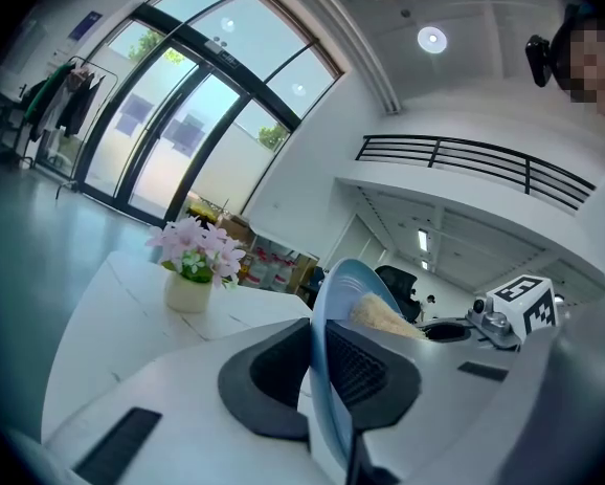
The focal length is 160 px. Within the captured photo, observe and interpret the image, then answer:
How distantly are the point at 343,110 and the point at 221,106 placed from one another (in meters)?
2.273

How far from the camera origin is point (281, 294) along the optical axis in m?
0.666

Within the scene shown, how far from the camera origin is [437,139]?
1.912 m

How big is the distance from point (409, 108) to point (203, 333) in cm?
491.6

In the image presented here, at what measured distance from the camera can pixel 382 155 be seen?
2671 millimetres

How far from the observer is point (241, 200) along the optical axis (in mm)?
2532

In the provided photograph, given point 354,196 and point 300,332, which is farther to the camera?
point 354,196

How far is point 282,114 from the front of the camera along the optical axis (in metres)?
2.250

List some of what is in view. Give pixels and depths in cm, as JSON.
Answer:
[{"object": "plate", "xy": [319, 350], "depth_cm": 9.4}]

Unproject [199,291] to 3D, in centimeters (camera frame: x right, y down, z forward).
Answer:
(-22.1, 10.5, 30.2)

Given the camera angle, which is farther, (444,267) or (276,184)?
(444,267)

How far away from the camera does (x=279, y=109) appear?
219.6cm

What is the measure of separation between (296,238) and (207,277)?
279.9cm

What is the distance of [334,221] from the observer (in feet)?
11.534

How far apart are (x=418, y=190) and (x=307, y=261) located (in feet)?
6.805

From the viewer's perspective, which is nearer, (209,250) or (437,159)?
(209,250)

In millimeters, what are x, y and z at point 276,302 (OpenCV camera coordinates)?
(-100, 228, 583)

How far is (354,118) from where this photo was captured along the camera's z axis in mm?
2758
